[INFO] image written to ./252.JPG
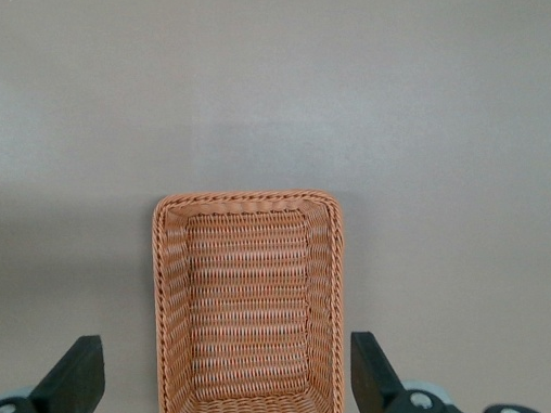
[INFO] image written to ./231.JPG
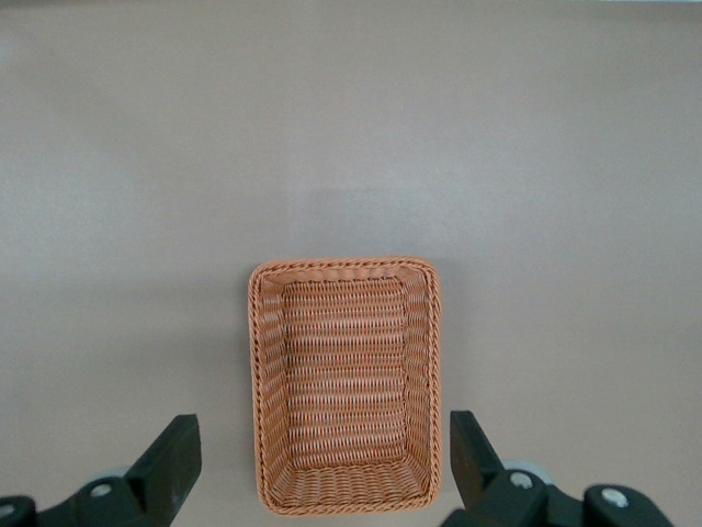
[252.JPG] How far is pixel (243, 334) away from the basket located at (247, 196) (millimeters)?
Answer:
213
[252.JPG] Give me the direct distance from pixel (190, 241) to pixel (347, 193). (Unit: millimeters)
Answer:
234
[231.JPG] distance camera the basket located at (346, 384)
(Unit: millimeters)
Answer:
608
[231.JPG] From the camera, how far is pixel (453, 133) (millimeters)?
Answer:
591
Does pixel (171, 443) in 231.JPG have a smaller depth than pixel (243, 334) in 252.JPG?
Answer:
Yep
